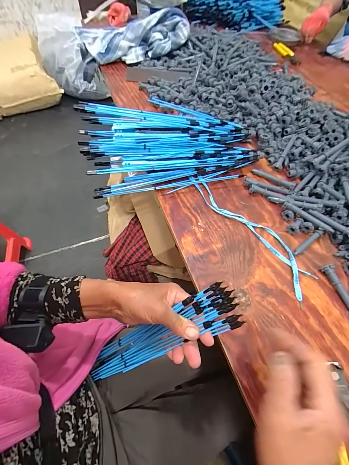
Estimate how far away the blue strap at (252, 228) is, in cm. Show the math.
Endpoints: (194, 184), (302, 297)
Physical span ≈ 29.0 cm
Apparent span = √((302 - 194)² + (297 - 184)²) = 156 px
Focal length ≈ 230 px
Depth = focal length × physical span / apparent span = 230 × 29.0 / 156 = 42.8 cm
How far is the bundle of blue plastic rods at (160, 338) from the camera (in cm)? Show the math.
Endpoints: (95, 361), (239, 304)
Physical span ≈ 24.7 cm
Apparent span = √((239 - 95)² + (361 - 304)²) = 155 px
Depth = focal length × physical span / apparent span = 230 × 24.7 / 155 = 36.7 cm
